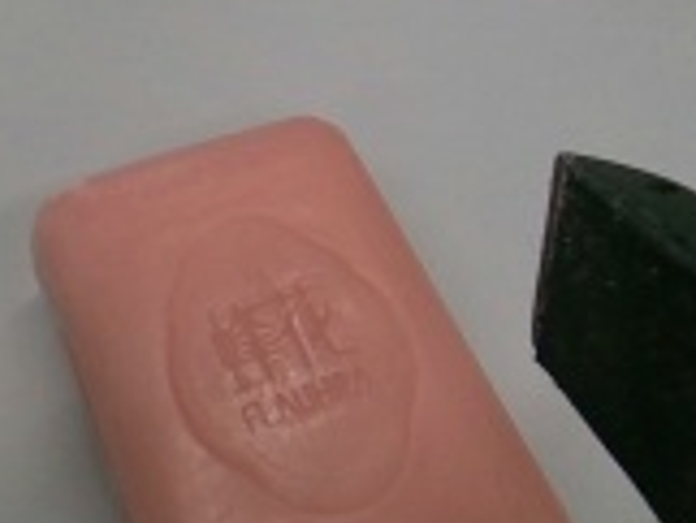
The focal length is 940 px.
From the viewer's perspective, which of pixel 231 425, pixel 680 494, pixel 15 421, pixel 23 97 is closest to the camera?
pixel 680 494

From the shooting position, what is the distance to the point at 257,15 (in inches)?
7.63

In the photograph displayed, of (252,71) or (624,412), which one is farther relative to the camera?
(252,71)

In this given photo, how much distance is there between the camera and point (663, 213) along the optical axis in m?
0.094

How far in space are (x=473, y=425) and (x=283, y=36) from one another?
0.309 ft

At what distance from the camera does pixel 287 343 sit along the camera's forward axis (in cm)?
13.2

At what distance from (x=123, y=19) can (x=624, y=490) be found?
4.85 inches

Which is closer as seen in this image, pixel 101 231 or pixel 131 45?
pixel 101 231

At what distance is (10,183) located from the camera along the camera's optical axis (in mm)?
165

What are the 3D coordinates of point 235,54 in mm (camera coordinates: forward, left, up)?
(188, 23, 42)

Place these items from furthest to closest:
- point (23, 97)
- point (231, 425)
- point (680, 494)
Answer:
point (23, 97) > point (231, 425) > point (680, 494)

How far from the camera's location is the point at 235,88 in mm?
184

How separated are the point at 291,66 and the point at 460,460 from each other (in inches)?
3.57

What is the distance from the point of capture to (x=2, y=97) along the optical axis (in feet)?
0.567

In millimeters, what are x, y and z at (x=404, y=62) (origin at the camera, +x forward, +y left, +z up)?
(194, -11, 40)

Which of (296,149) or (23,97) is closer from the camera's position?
(296,149)

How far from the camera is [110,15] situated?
0.187m

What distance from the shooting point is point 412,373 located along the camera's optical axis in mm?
134

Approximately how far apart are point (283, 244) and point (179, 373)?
25mm

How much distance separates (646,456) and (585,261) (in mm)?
18

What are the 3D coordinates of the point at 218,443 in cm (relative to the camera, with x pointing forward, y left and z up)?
(12.4, 1.7, -2.3)

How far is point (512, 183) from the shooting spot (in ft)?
0.609

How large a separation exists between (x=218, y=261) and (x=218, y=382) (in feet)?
0.059
